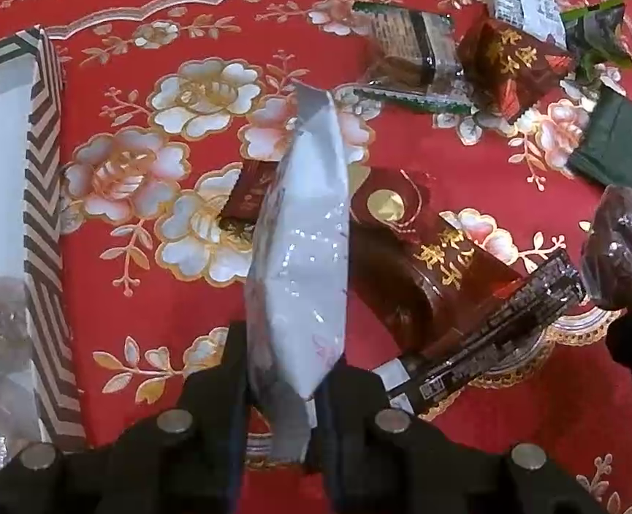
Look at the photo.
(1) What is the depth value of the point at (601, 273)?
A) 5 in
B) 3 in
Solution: A) 5 in
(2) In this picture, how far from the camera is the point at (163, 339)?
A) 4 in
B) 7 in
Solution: B) 7 in
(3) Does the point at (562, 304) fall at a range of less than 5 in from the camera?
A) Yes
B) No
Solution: B) No
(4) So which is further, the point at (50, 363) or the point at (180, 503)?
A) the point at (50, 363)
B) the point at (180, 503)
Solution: A) the point at (50, 363)
